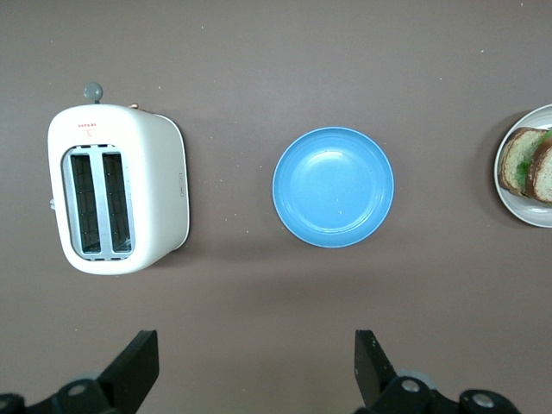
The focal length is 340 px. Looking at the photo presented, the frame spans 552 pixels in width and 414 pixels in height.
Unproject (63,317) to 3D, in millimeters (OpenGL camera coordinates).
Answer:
(-407, -202, -625)

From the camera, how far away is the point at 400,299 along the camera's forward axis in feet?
1.950

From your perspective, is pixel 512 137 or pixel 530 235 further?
pixel 530 235

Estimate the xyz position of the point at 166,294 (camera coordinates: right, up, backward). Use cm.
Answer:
(-20.5, -15.3, -61.0)

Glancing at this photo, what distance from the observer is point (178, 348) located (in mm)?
625

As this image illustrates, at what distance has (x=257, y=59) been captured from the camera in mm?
545

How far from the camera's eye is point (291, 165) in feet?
1.820

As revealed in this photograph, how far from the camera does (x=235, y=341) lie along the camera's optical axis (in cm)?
61.8

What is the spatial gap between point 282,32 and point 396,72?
196 millimetres

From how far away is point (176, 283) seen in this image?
0.606 m

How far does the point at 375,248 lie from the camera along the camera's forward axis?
583 mm

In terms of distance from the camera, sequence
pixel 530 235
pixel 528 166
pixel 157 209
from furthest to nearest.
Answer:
pixel 530 235 → pixel 528 166 → pixel 157 209

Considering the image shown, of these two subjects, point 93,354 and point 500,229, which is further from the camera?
point 93,354

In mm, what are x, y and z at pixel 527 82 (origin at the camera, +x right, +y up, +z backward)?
(401, 207, -535)

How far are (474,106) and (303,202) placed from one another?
0.322 metres

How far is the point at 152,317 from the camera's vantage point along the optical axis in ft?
2.026

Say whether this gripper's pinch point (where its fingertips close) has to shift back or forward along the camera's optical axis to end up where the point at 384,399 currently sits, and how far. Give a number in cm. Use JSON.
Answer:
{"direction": "back", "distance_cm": 6.6}

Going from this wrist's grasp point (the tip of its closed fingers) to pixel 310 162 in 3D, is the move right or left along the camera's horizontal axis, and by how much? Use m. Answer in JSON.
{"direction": "right", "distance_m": 0.064}

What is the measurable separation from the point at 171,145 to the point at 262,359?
415mm

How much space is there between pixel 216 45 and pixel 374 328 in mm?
560

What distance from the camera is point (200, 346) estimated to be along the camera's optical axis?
622 mm

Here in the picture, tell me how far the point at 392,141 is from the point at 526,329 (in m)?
0.416

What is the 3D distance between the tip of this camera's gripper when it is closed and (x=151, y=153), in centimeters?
33.9

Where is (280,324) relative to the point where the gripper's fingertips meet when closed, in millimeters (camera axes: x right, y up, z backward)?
(14, -146, -445)

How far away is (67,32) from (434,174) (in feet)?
2.153

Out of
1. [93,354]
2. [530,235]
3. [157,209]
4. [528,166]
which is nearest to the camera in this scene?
[157,209]
